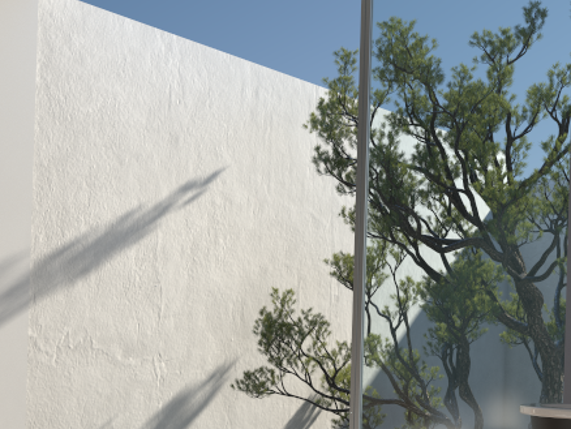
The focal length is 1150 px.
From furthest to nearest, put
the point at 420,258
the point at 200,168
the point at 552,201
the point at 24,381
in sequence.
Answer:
1. the point at 200,168
2. the point at 24,381
3. the point at 420,258
4. the point at 552,201

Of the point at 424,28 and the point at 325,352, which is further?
the point at 325,352

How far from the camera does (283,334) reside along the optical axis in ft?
23.1

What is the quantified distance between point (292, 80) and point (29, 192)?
248cm

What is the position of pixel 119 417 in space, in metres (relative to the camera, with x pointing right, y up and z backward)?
(-0.95, -1.15, -6.47)

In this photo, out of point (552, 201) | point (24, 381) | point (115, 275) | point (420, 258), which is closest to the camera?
point (552, 201)

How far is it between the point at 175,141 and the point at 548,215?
346 centimetres

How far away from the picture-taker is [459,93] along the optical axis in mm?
4203

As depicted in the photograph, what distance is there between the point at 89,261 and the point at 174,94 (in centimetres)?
123

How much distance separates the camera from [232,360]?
730cm

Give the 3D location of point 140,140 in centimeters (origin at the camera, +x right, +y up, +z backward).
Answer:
(-84, 42, -675)

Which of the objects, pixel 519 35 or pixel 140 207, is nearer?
pixel 519 35

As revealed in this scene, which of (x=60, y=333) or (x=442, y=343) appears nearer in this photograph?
(x=442, y=343)

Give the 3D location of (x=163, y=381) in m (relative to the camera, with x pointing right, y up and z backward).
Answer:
(-0.72, -0.99, -6.78)

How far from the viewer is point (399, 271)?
426 centimetres

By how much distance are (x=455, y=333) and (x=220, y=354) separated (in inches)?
130

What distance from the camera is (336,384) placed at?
7717 mm

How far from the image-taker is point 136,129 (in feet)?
22.1

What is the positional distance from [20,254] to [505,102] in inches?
115

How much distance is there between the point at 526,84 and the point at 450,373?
1035 millimetres

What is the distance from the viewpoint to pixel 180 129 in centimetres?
704

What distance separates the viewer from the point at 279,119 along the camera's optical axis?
7.83m

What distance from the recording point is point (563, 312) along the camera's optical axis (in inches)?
152
